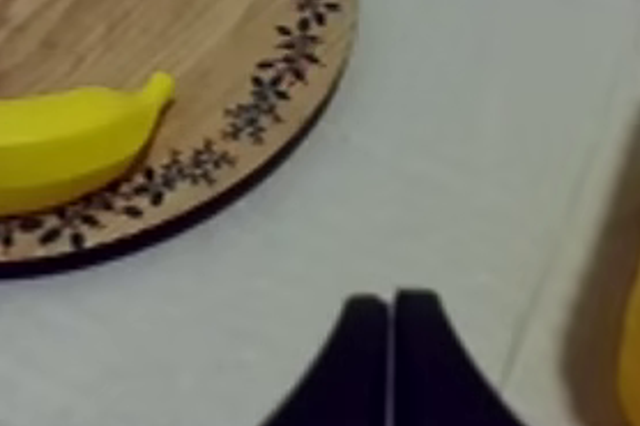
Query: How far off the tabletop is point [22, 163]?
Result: 0.034 m
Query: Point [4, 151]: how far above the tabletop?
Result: 0.038 m
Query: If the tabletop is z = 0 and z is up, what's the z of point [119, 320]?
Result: 0.000 m
